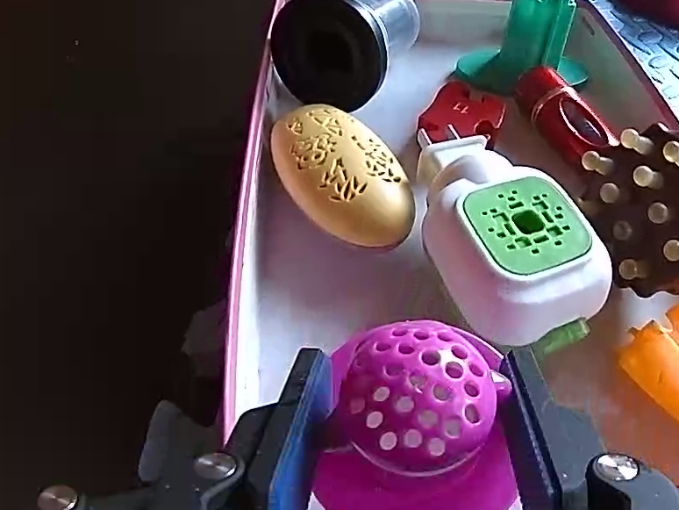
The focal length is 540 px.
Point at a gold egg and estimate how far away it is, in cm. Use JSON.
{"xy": [343, 188], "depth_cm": 18.6}
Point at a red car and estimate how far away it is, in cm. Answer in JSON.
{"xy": [562, 118], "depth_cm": 23.5}
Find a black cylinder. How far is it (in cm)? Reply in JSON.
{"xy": [330, 52], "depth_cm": 23.3}
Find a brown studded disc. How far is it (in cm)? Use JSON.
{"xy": [659, 210], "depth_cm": 17.2}
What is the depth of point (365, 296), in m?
0.189
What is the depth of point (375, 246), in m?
0.186
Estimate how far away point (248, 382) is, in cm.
15.1
